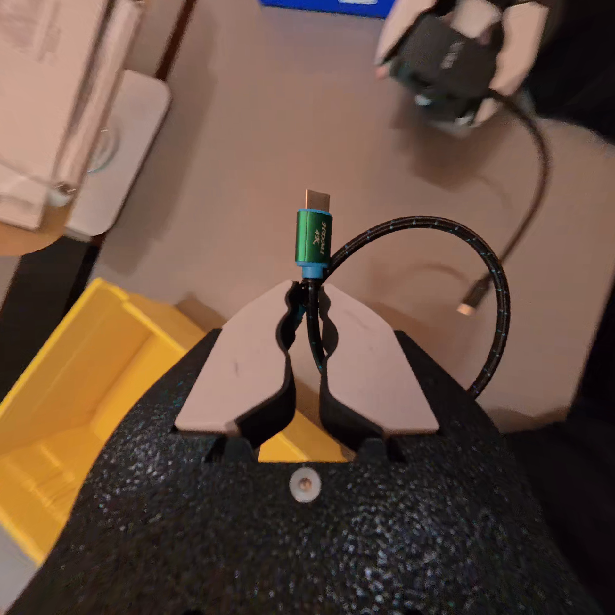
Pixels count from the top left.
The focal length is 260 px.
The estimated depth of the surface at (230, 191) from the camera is 12.9 inches.
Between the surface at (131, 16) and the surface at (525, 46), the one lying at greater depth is the surface at (131, 16).
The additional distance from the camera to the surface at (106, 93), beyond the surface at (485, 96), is 2.4 inches.
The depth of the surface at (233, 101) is 13.3 inches.
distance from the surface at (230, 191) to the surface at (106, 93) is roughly 5.3 inches
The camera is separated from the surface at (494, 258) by 5.7 inches.
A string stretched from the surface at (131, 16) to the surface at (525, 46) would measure 13.2 inches.
